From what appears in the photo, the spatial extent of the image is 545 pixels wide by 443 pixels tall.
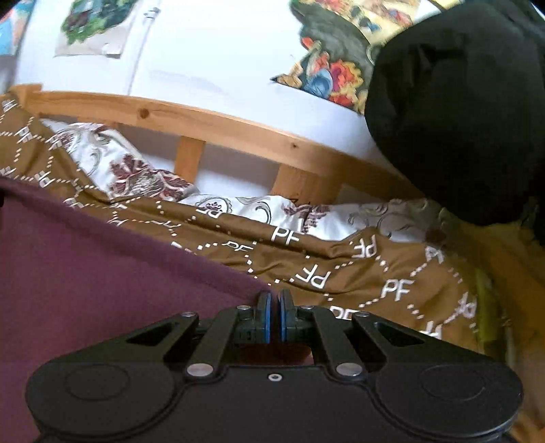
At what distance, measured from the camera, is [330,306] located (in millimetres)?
264

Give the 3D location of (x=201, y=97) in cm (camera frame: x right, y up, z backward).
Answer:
(-14.8, 27.4, -44.2)

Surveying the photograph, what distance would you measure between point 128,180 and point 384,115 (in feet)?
1.344

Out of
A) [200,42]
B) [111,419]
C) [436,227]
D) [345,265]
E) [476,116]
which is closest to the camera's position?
[111,419]

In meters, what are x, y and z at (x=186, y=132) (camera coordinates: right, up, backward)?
(-0.160, 0.184, -0.411)

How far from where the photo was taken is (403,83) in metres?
0.199

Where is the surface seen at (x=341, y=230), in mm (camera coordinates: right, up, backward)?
(98, 7, -369)

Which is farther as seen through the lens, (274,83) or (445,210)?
(274,83)

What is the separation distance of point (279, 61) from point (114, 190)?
389mm

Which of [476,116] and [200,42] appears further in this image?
[200,42]

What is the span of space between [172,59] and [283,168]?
336 millimetres

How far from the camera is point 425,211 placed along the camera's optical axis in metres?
0.351

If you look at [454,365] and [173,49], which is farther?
[173,49]

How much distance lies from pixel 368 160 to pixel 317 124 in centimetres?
12.7

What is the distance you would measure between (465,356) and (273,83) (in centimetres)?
50.8

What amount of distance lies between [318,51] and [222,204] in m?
0.356

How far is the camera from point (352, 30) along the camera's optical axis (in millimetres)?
371

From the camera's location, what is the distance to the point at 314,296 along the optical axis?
27.5 cm

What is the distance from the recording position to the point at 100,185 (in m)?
0.356

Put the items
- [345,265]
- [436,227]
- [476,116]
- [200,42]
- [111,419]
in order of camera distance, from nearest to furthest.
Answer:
[111,419]
[476,116]
[345,265]
[436,227]
[200,42]

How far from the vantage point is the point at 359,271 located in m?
0.275

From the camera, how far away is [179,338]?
0.072m

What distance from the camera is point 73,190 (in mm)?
306
